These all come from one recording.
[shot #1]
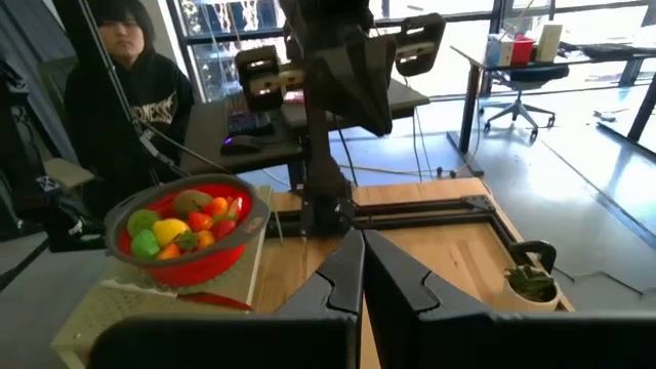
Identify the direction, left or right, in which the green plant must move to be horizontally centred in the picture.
left
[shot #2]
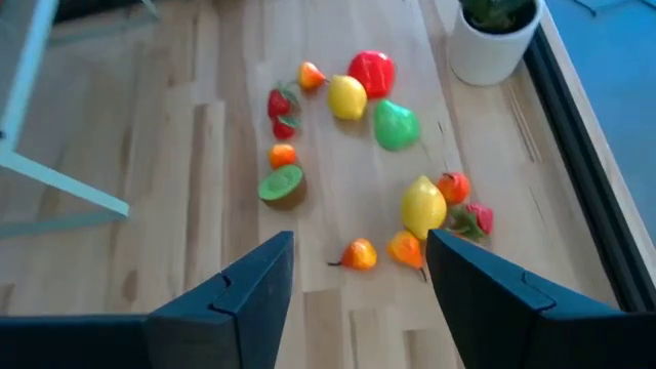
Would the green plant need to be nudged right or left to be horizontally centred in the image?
left
